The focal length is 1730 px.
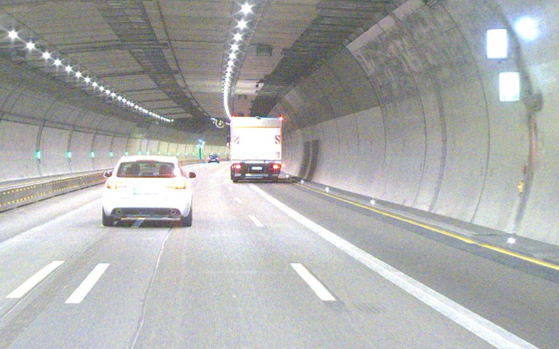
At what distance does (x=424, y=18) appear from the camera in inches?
1585

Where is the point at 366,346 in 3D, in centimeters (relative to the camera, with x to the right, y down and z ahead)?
(69, 135, 1377)

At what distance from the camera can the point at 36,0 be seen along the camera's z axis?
41.7 m

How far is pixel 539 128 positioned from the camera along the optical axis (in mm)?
32078

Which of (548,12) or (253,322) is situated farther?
(548,12)

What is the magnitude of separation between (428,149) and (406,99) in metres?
4.00

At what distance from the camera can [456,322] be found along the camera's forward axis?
15817 millimetres

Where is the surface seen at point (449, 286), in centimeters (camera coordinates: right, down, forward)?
(195, 128, 1999)

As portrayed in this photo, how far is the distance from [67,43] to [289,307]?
40654 mm

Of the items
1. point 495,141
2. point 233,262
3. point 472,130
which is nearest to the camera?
point 233,262

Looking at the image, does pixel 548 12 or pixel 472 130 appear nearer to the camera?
pixel 548 12

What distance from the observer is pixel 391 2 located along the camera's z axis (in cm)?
4077

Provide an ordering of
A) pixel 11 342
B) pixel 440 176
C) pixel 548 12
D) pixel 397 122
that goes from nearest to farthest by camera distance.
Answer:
1. pixel 11 342
2. pixel 548 12
3. pixel 440 176
4. pixel 397 122

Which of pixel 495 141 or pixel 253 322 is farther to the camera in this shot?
pixel 495 141

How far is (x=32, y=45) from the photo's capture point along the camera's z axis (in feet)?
188

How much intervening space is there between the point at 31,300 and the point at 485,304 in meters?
4.66

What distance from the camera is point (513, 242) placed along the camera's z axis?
93.4 ft

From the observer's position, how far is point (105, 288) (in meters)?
19.3

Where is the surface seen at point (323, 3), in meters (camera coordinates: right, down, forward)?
(1.08, -4.16, 42.51)

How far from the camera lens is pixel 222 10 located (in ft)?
150

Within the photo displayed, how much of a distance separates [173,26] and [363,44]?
249 inches

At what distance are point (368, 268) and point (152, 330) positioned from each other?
27.9 feet

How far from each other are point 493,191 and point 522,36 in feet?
19.5
